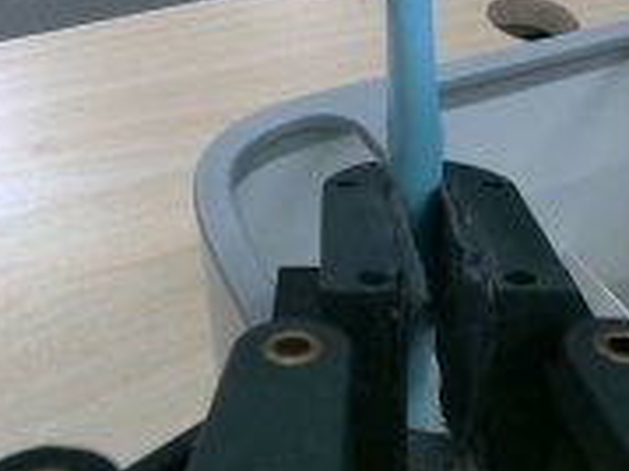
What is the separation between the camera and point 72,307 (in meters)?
0.25

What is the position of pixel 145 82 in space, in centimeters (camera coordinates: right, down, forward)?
(-7.5, -6.8, 33.9)

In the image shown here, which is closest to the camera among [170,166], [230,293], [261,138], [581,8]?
[230,293]

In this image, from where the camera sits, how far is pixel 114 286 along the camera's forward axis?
255 mm

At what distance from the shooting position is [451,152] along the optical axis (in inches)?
6.57

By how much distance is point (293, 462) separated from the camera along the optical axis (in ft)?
0.19

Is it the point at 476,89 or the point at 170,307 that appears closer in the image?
the point at 476,89

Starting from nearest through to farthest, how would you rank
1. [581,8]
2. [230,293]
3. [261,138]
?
[230,293] → [261,138] → [581,8]

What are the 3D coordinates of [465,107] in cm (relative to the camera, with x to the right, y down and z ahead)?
(3.2, -2.8, 16.0)

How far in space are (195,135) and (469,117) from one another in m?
0.17

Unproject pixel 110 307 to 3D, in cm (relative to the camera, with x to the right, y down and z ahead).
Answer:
(-6.5, 2.2, 24.9)

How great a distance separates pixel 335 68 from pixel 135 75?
0.09 metres

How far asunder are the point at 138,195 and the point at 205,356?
7.8cm

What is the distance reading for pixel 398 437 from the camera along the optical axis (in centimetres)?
8.0

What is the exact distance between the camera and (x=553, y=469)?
7.8 cm

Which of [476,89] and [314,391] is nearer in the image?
[314,391]

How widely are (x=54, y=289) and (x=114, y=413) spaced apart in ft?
0.17

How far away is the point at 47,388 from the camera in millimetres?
227

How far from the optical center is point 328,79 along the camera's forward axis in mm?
351

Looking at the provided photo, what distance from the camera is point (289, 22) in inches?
15.20

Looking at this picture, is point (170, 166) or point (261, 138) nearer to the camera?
point (261, 138)

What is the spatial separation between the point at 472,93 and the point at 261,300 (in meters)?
0.09
